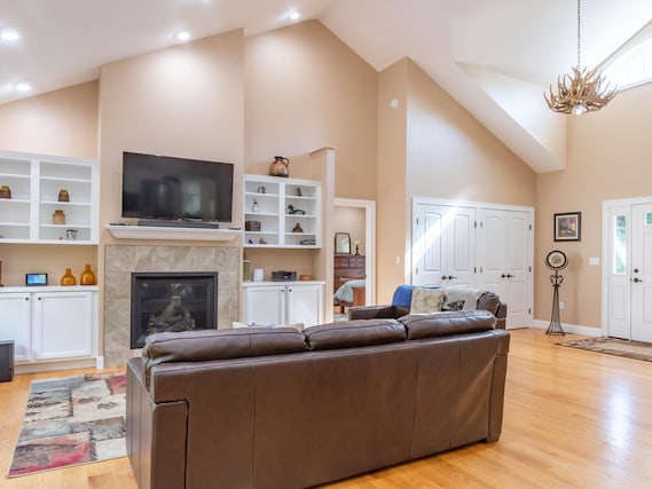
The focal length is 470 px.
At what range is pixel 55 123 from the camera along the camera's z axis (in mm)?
5628

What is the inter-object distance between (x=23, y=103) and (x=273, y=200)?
314cm

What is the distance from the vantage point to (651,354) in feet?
19.2

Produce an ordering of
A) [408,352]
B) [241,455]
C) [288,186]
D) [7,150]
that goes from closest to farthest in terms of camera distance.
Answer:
[241,455] < [408,352] < [7,150] < [288,186]

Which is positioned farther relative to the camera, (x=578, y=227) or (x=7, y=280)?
(x=578, y=227)

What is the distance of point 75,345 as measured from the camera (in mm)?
5129

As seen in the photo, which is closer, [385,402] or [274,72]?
[385,402]

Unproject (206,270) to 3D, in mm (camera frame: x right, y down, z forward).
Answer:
(-1438, 319, 5727)

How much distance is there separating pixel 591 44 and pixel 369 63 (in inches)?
131

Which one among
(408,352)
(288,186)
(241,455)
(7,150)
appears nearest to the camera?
(241,455)

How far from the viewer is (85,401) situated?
404 centimetres

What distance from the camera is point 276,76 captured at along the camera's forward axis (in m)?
6.93

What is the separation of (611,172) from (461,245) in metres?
2.51

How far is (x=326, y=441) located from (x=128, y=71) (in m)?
4.78

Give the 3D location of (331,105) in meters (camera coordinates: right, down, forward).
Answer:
(0.09, -2.19, 7.41)

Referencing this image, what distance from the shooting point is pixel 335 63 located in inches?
294

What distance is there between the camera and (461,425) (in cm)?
290

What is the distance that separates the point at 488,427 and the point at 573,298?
5546 mm

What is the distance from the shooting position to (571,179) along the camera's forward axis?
7.73 m

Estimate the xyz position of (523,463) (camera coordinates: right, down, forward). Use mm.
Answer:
(1181, 1311, 2784)

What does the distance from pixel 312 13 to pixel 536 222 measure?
5192mm

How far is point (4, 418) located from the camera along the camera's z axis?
3.63 metres

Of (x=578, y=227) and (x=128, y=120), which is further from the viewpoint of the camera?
(x=578, y=227)
